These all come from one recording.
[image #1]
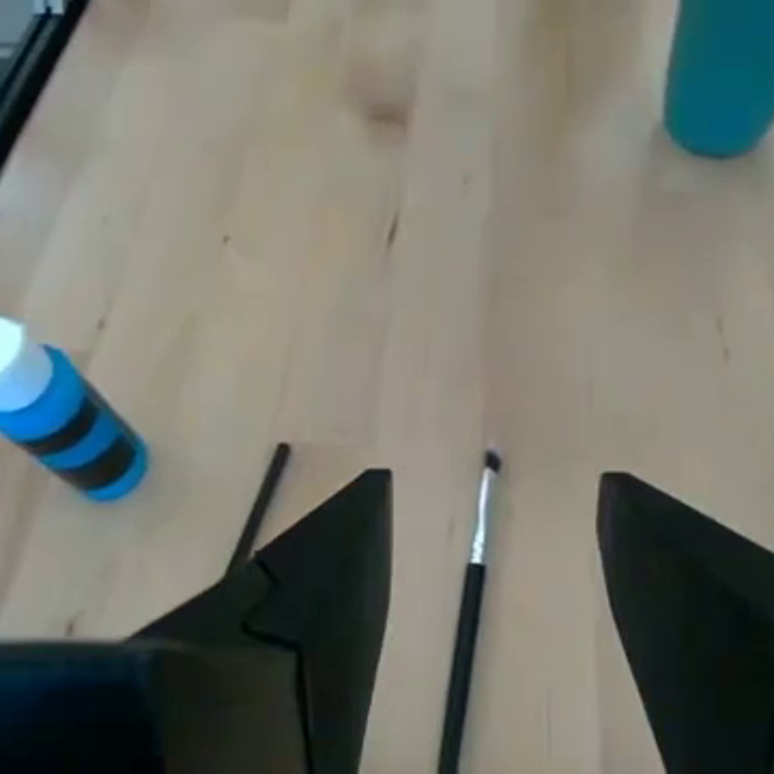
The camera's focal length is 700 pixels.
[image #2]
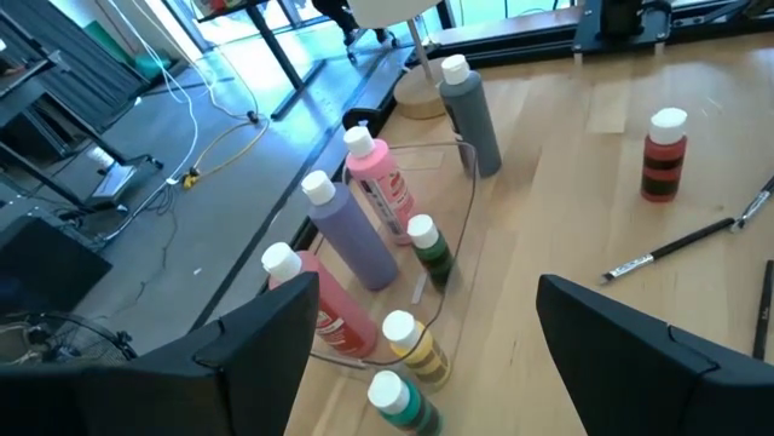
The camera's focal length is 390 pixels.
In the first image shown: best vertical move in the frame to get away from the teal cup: down
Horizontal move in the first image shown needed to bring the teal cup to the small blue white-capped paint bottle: left.
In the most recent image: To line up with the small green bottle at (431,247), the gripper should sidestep right.
